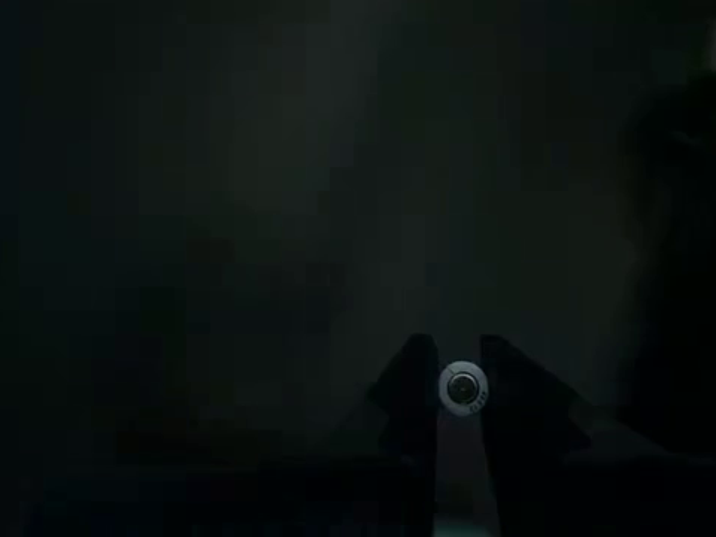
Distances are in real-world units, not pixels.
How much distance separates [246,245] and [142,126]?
2.56 inches

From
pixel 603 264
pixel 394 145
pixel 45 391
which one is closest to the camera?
pixel 45 391

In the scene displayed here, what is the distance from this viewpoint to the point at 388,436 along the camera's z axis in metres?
0.062

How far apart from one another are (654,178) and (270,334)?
0.257 m

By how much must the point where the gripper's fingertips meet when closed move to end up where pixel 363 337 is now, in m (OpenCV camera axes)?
(-0.018, 0.014, 0.131)

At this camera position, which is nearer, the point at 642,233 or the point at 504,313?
the point at 504,313

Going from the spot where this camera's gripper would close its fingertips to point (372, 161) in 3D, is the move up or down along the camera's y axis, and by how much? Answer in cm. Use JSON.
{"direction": "up", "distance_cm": 7.3}

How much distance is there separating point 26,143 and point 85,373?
9.4cm

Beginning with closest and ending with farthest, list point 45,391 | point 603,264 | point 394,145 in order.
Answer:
point 45,391 < point 394,145 < point 603,264

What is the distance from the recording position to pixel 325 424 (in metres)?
0.233

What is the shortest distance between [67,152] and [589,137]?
0.884 feet

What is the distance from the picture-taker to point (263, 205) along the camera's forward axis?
22.6 cm

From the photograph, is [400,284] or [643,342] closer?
[400,284]

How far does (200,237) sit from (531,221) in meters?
0.175

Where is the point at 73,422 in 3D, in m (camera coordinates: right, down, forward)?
(-0.114, 0.062, 0.205)

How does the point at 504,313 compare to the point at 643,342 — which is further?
the point at 643,342

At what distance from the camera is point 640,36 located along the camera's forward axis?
292 millimetres

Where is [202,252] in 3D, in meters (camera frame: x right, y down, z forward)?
(-0.067, -0.007, 0.219)

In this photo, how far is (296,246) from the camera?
0.230 metres

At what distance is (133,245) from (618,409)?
28.4 cm

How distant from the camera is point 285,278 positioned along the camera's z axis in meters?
0.229

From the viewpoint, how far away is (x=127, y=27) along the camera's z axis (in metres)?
0.211

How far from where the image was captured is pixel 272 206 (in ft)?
0.746

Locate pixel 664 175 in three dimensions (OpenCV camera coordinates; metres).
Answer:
(0.200, -0.061, 0.297)

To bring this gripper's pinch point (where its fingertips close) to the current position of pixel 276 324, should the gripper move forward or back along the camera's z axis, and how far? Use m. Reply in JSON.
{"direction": "forward", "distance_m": 0.120}

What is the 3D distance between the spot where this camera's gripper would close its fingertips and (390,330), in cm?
13.6

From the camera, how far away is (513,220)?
0.265 m
